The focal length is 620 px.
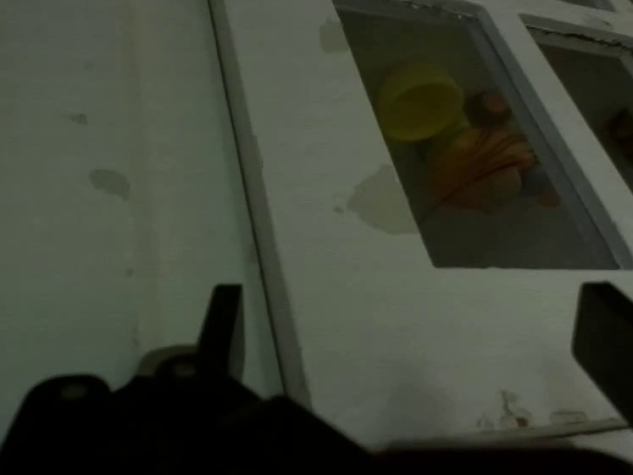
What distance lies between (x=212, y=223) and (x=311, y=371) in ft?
0.229

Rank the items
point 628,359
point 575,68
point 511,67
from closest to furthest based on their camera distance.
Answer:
point 628,359 → point 511,67 → point 575,68

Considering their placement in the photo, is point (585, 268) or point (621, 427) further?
point (585, 268)

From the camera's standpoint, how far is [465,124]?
45.7 centimetres

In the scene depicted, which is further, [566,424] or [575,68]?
[575,68]

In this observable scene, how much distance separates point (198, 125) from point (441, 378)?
134 millimetres

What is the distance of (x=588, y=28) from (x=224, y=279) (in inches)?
11.86

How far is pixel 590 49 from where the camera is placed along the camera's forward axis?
0.399 metres

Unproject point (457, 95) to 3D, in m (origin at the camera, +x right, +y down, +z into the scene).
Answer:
(0.095, -0.096, 0.423)

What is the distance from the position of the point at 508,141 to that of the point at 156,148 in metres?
0.299

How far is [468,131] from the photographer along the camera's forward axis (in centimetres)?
45.7

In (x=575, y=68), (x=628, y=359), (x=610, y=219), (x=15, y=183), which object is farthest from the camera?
(x=575, y=68)

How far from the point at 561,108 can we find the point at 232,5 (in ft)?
0.556

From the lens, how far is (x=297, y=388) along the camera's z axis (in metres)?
0.185

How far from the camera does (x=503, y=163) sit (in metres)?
0.459

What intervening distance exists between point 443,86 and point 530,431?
10.79 inches

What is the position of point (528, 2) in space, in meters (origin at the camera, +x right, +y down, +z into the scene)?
(0.126, -0.140, 0.372)

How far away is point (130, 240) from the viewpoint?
0.187m

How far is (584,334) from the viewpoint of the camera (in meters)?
0.159

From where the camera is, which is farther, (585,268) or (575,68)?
(575,68)

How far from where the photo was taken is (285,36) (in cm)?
27.2

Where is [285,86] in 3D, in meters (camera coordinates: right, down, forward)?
(-0.013, -0.062, 0.252)

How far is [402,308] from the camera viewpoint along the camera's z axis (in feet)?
0.678
